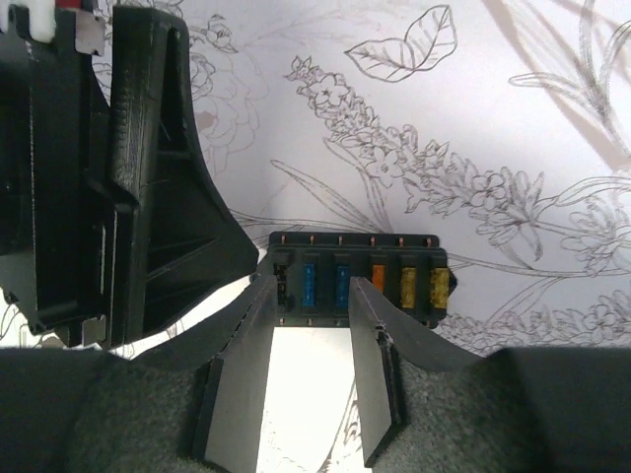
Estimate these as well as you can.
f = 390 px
Question: For alignment with the small blue fuse located at (342, 281), what lateral step should the arm take? No need to be exact.
Answer: Right 2cm

Question: Robot, how far forward along the gripper's pointing direction is the thin blue fuse located at (310, 268) from your fingertips? No need to be exact.
Answer: 3cm

Question: Is the small blue fuse located at (342, 281) beyond where the jaws end up after a 1cm advance along their pointing direction? (yes/no)
Answer: Yes

